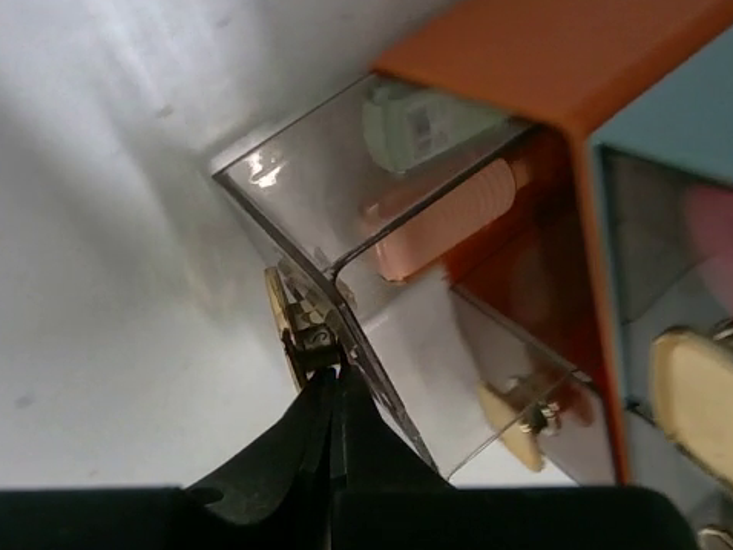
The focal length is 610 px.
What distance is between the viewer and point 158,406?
17.6 cm

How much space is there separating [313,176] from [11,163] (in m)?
0.068

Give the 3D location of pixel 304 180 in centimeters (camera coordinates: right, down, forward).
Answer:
(-1.6, -2.4, 15.5)

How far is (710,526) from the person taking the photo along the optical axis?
0.514 ft

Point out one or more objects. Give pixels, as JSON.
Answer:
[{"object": "clear drawer", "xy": [373, 235]}]

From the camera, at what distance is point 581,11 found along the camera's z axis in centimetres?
13.9

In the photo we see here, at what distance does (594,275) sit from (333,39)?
0.288 feet

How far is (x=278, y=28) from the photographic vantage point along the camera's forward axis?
14.9 centimetres

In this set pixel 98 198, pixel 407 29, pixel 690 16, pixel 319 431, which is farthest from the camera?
pixel 407 29

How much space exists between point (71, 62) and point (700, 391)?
0.453 ft

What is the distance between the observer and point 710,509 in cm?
15.3

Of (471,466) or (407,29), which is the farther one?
(471,466)

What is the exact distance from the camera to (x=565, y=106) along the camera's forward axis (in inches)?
4.48

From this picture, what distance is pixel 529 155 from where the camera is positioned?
0.124m

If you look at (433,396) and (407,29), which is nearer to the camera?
(407,29)

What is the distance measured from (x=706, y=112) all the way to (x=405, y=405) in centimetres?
16.1

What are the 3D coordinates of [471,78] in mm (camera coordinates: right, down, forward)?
(23, -43, 136)

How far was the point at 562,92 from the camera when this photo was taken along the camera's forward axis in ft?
0.386
